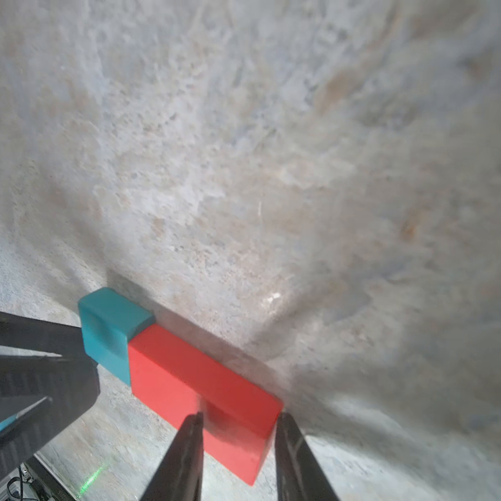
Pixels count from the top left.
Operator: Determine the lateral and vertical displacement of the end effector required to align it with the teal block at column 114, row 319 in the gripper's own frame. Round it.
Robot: Translate 2 in left and 1 in up.
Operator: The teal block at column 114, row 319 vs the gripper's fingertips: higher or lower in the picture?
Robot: In the picture, the teal block at column 114, row 319 appears higher than the gripper's fingertips.
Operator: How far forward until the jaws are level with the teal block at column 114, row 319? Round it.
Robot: Looks like 1 in.
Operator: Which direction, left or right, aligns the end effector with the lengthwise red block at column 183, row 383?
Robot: Left, no doubt.
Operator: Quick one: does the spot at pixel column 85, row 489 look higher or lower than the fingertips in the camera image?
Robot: The spot at pixel column 85, row 489 is lower in the camera image.
